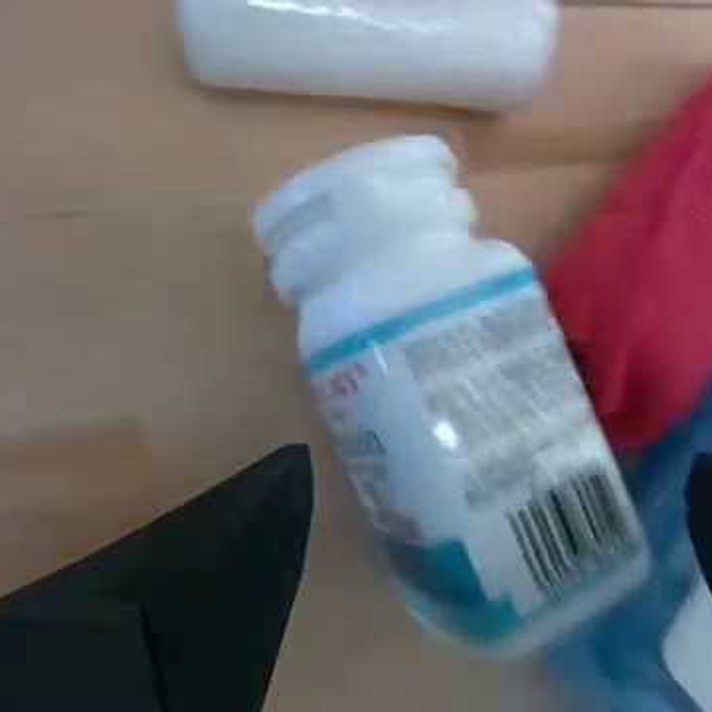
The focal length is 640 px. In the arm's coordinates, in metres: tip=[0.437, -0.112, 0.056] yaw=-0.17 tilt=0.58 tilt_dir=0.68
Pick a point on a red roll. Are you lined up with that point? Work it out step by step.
Red roll: at (705, 250)
Spot straight below the gripper: (501, 476)
Error right in the picture: about 0.048 m
Error up in the picture: about 0.045 m
Picture right, in the arm's axes = (cos(yaw), sin(yaw)) = (cos(-0.17), sin(-0.17)) = (0.986, -0.169)
Picture up, in the arm's axes = (-sin(yaw), cos(yaw)) = (0.169, 0.986)
Move = error right * picture right + error up * picture up = 0.048 * (0.986, -0.169) + 0.045 * (0.169, 0.986) = (0.055, 0.036) m
Target = tip + move = (0.437, -0.112) + (0.055, 0.036) = (0.492, -0.076) m
Length of the move = sqrt(0.055^2 + 0.036^2) = 0.066 m
Lined up (within 0.02 m)? 0.066 >= 0.02, so no
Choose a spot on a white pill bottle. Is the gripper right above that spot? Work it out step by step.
White pill bottle: at (447, 471)
Spot straight below the gripper: (501, 476)
Error right in the picture: about -0.014 m
Error up in the picture: about 0.003 m
Picture right, in the arm's axes = (cos(yaw), sin(yaw)) = (cos(-0.17), sin(-0.17)) = (0.986, -0.169)
Picture up, in the arm's axes = (-sin(yaw), cos(yaw)) = (0.169, 0.986)
Move = error right * picture right + error up * picture up = -0.014 * (0.986, -0.169) + 0.003 * (0.169, 0.986) = (-0.013, 0.005) m
Target = tip + move = (0.437, -0.112) + (-0.013, 0.005) = (0.424, -0.107) m
Length of the move = sqrt((-0.013)^2 + 0.005^2) = 0.014 m
Lined up (within 0.02 m)? 0.014 < 0.02, so yes
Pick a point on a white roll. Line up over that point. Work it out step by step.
White roll: at (368, 46)
Spot straight below the gripper: (501, 476)
Error right in the picture: about -0.015 m
Error up in the picture: about 0.089 m
Picture right, in the arm's axes = (cos(yaw), sin(yaw)) = (cos(-0.17), sin(-0.17)) = (0.986, -0.169)
Picture up, in the arm's axes = (-sin(yaw), cos(yaw)) = (0.169, 0.986)
Move = error right * picture right + error up * picture up = -0.015 * (0.986, -0.169) + 0.089 * (0.169, 0.986) = (0.000, 0.090) m
Target = tip + move = (0.437, -0.112) + (0.000, 0.090) = (0.437, -0.022) m
Length of the move = sqrt(0.000^2 + 0.090^2) = 0.090 m
Already lined up (within 0.02 m)? 0.090 >= 0.02, so no
